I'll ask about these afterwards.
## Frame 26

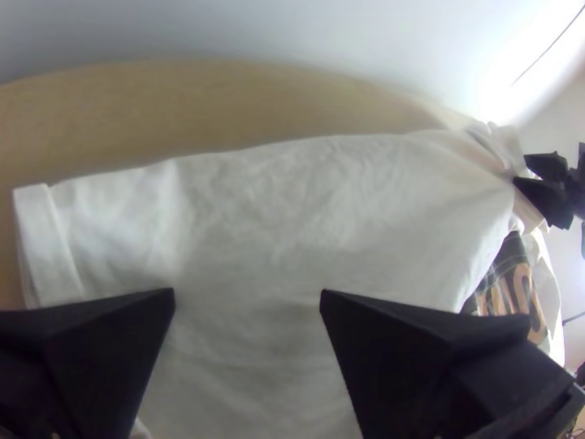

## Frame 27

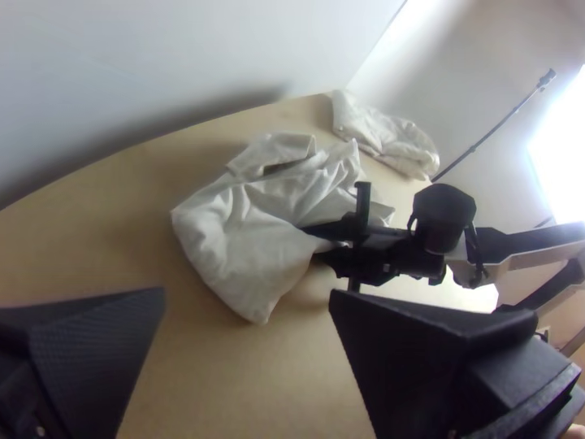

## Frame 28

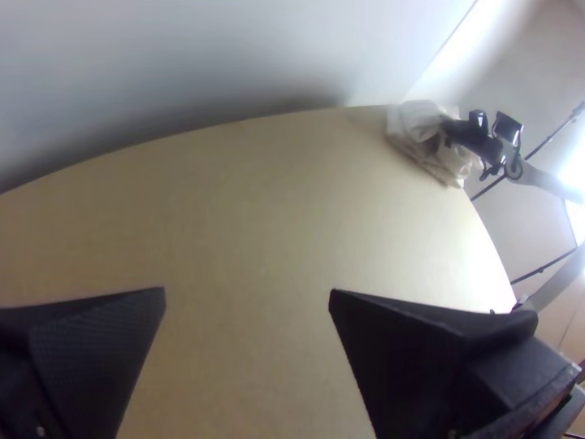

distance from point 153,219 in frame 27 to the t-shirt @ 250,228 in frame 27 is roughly 12.5 cm
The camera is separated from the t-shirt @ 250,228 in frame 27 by 35.2 cm.
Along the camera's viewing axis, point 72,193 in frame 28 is 31.3 cm out.
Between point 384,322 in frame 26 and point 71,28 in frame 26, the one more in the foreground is point 384,322 in frame 26.
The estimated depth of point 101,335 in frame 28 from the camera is 5.5 cm.
